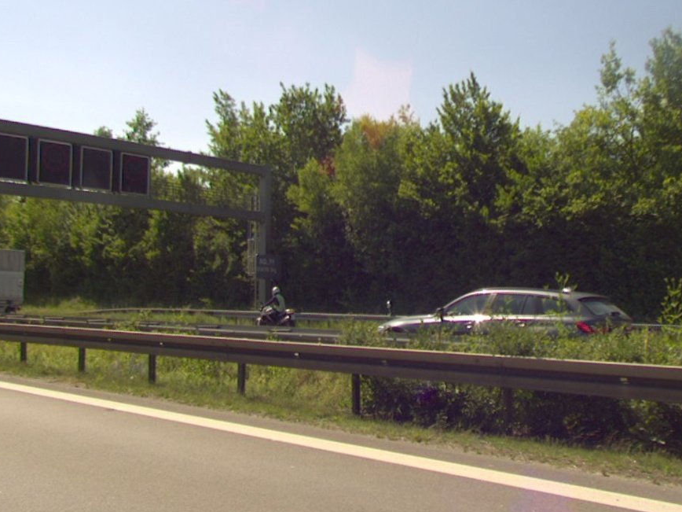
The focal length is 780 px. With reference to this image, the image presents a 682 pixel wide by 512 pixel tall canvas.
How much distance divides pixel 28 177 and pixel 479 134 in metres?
19.9

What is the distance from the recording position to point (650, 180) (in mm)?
29153

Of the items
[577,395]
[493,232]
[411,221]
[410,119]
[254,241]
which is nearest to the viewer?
[577,395]

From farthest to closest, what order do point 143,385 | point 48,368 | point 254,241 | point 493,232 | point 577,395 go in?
point 254,241, point 493,232, point 48,368, point 143,385, point 577,395

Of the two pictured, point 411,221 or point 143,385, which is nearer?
point 143,385

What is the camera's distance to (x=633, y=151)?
3371 centimetres

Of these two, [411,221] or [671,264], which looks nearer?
[671,264]

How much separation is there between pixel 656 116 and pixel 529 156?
5396 millimetres

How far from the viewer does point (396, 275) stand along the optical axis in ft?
122

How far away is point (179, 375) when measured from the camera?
12.5 m

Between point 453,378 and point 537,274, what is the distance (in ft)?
84.2

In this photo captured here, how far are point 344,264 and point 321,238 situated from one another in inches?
68.9

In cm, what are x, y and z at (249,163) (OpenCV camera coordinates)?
(-550, -545, 4776)

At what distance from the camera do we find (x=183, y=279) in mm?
49726

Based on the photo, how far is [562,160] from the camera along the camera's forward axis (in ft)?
109

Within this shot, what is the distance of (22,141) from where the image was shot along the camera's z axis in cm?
3278

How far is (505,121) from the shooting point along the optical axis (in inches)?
1463

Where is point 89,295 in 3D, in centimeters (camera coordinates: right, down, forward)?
(-1855, 285, 5873)

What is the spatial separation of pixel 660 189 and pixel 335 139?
2071 cm

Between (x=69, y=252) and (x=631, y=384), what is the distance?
195ft

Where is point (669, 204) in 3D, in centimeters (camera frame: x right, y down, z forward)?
(1199, -180, 2821)

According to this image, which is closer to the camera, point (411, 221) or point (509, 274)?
point (509, 274)

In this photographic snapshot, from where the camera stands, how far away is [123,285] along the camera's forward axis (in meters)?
55.3
